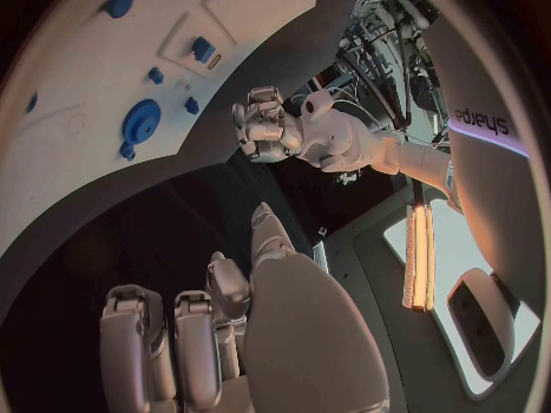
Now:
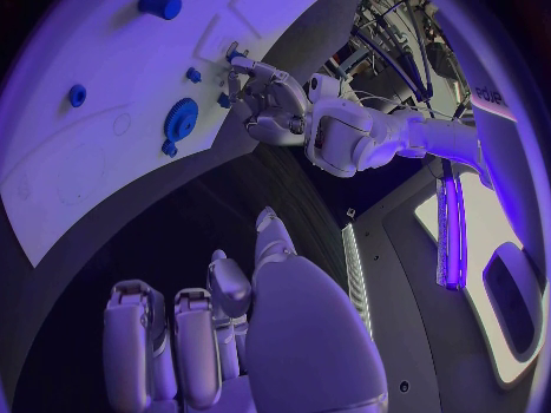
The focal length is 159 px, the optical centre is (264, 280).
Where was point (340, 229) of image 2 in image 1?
[311, 246]
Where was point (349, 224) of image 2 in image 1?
[321, 242]
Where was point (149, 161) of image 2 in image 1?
[105, 163]
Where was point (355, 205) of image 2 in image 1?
[327, 225]
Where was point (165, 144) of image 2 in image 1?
[123, 146]
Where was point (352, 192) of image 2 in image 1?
[324, 212]
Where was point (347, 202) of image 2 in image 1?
[319, 221]
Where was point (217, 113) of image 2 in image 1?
[184, 118]
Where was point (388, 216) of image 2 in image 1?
[359, 237]
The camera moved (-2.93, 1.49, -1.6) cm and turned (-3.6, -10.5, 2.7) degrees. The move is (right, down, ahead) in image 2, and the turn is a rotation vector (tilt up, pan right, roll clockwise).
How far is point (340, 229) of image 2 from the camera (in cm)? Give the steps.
Same point in image 1: (311, 246)
Lens distortion: too large to triangulate
Estimated depth: about 282.6 cm
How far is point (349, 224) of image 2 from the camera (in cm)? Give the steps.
Same point in image 1: (321, 242)
Lens distortion: too large to triangulate
Estimated depth: about 276.6 cm
